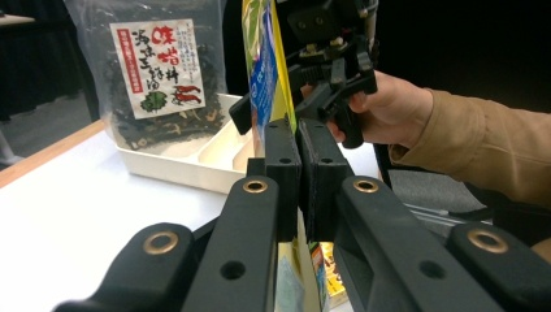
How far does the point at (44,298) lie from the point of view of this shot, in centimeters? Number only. 26.1
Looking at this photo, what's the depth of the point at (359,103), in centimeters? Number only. 25.0
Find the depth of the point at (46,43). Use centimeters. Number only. 202.1
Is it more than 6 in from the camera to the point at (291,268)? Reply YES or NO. NO
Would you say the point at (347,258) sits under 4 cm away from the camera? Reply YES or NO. NO
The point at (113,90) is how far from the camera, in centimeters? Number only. 36.2
